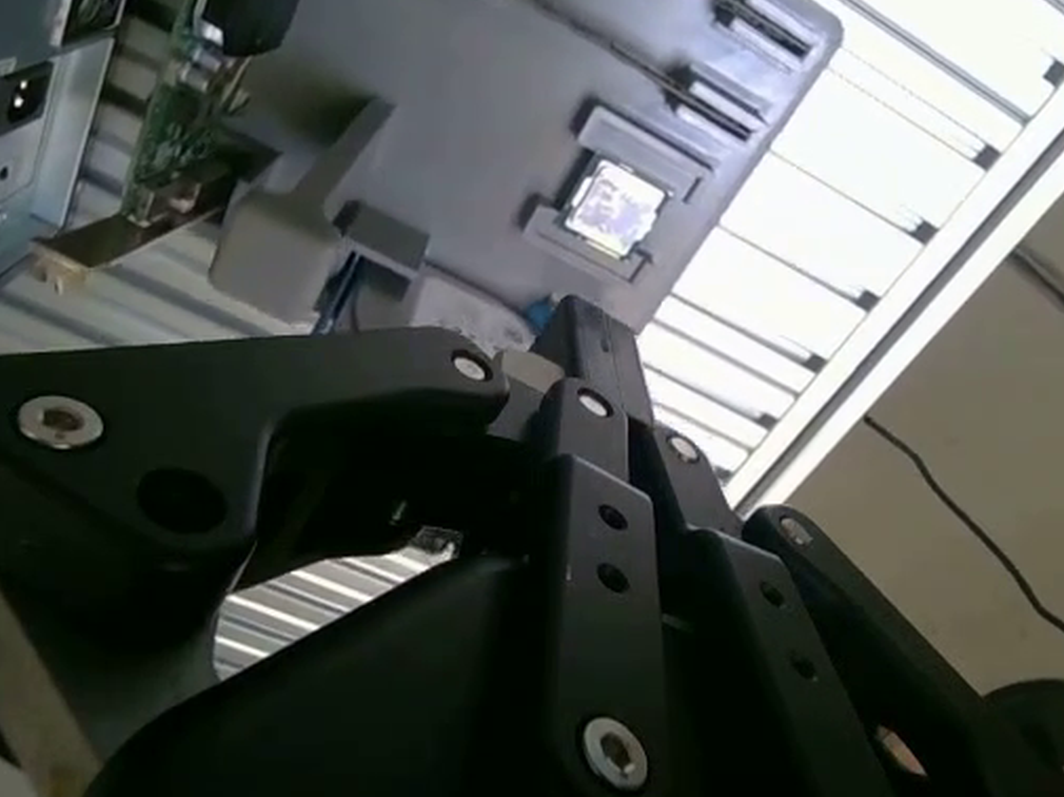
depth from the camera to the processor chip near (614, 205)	35 cm
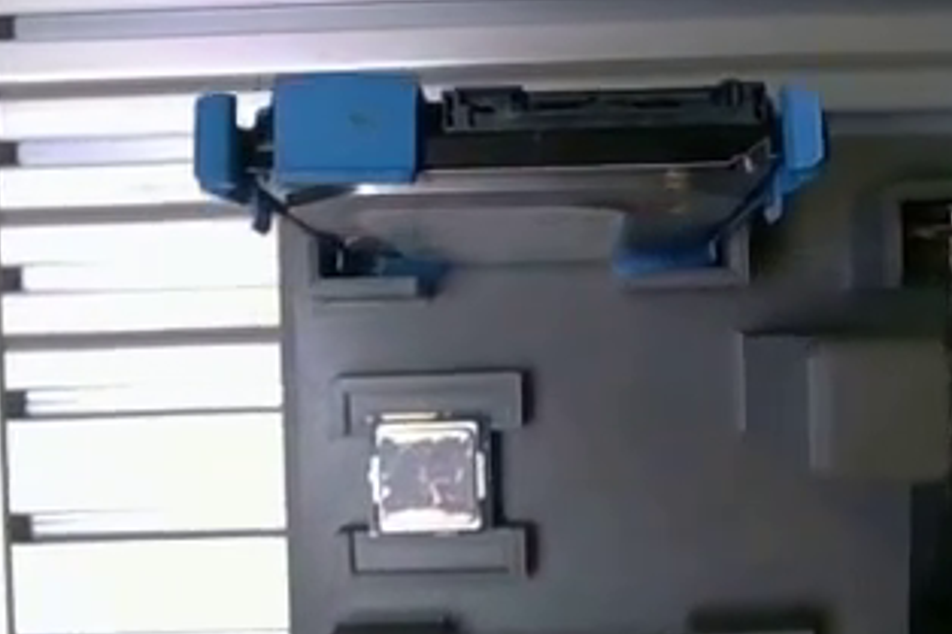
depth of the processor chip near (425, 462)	36 cm
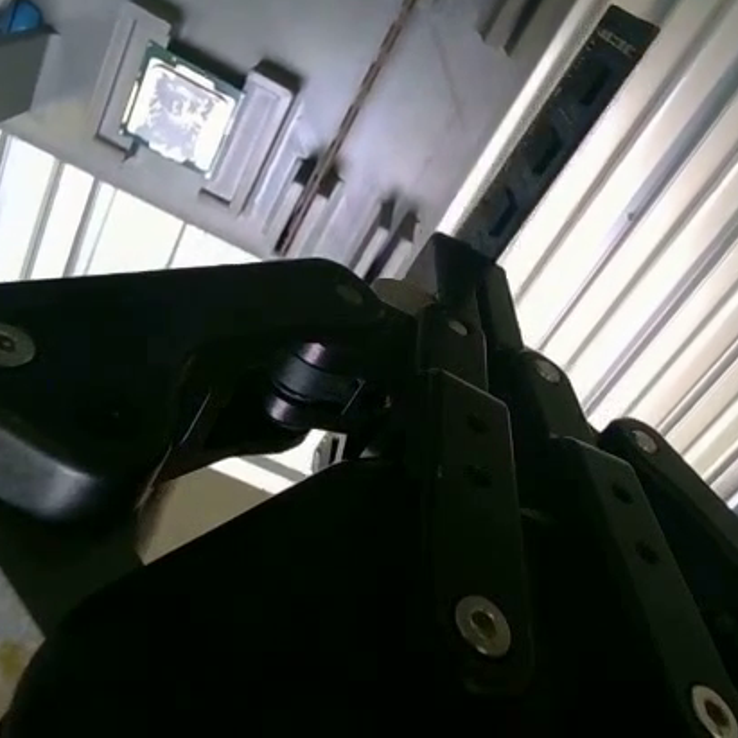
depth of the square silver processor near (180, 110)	26 cm
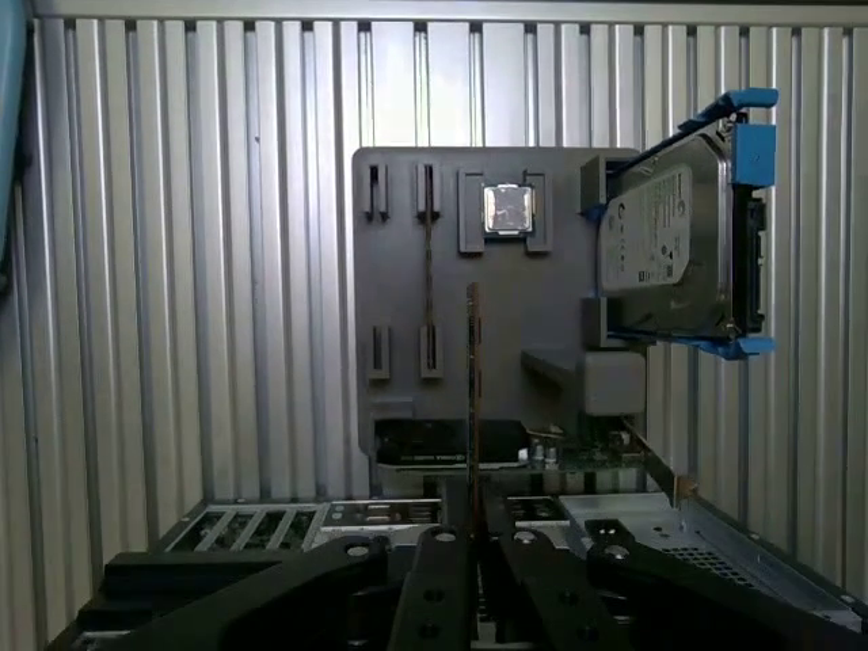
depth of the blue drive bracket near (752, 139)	23 cm
